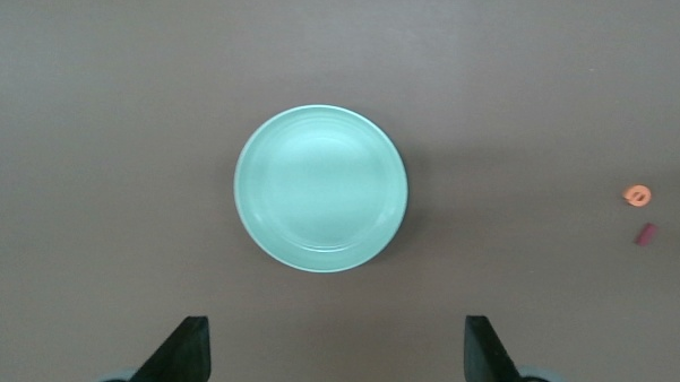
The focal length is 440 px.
**Question:** Q: in the gripper's own frame, how should the end effector translate to align with the green plate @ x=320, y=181? Reply in plain English.
**Answer:** Needs 4.4 centimeters to the left and 0.7 centimeters up to point at the green plate.

**Question:** Along the viewing direction, how far away is the green plate? Tell me briefly.
**Answer:** The green plate sits about 52.1 centimeters away.

